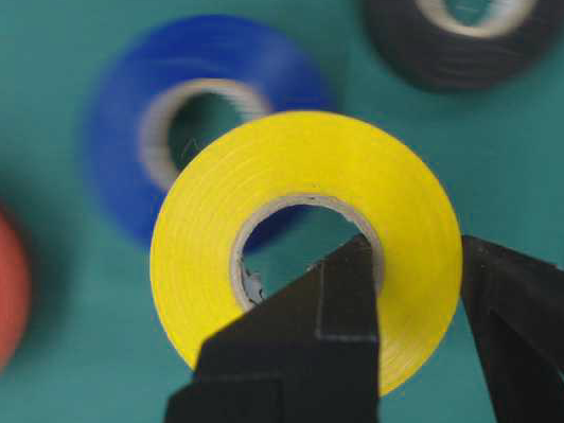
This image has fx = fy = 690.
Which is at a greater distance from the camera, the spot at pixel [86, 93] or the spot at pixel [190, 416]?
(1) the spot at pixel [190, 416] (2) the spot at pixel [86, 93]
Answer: (2) the spot at pixel [86, 93]
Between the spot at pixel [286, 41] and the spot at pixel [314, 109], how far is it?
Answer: 22 millimeters
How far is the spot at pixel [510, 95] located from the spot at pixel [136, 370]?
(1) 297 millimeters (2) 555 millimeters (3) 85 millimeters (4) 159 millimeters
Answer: (4) 159 millimeters
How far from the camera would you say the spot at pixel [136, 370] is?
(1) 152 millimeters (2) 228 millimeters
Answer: (2) 228 millimeters
